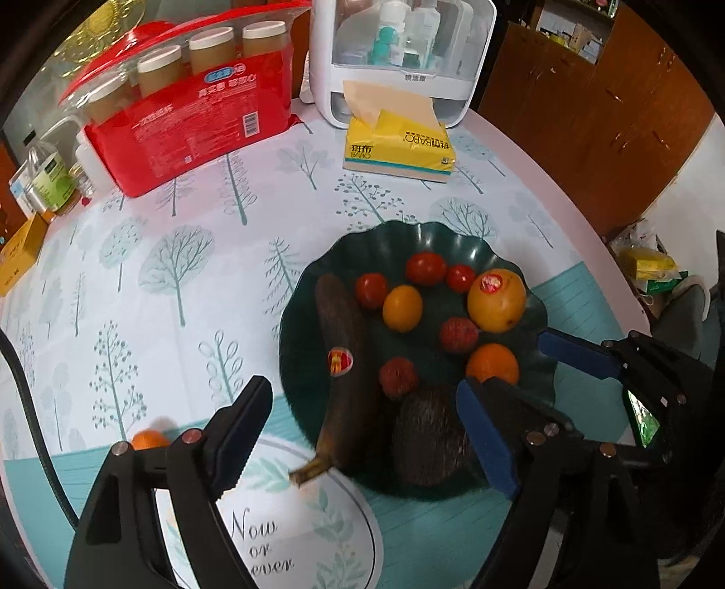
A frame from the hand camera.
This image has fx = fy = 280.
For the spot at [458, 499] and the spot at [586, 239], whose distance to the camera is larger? spot at [586, 239]
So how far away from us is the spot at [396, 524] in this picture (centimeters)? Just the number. 16.5
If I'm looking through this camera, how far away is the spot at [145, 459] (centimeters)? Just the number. 6.0
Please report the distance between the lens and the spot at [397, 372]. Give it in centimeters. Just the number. 18.7
